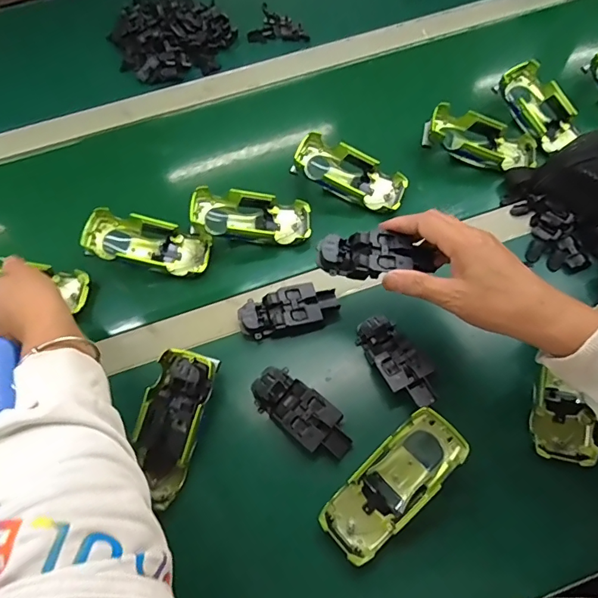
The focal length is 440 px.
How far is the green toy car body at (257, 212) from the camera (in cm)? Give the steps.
Edge pixels: (189, 208), (311, 226)
Real size ≈ 14.1 cm
Size in the image = √((311 − 189)² + (226 − 208)²) = 123 px
Distance = focal length × real size / size in the image = 440 × 14.1 / 123 = 50.4 cm
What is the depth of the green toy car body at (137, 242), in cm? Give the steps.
Edge pixels: (83, 228), (210, 257)
Real size ≈ 14.5 cm
Size in the image = √((210 − 83)² + (257 − 228)²) = 130 px
Distance = focal length × real size / size in the image = 440 × 14.5 / 130 = 49.1 cm
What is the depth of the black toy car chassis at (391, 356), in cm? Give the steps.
Edge pixels: (365, 319), (433, 403)
Real size ≈ 10.2 cm
Size in the image = √((433 − 365)² + (403 − 319)²) = 108 px
Distance = focal length × real size / size in the image = 440 × 10.2 / 108 = 41.6 cm
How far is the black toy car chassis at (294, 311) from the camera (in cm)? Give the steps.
Edge pixels: (239, 325), (335, 294)
Real size ≈ 10.3 cm
Size in the image = √((335 − 239)² + (325 − 294)²) = 101 px
Distance = focal length × real size / size in the image = 440 × 10.3 / 101 = 44.9 cm
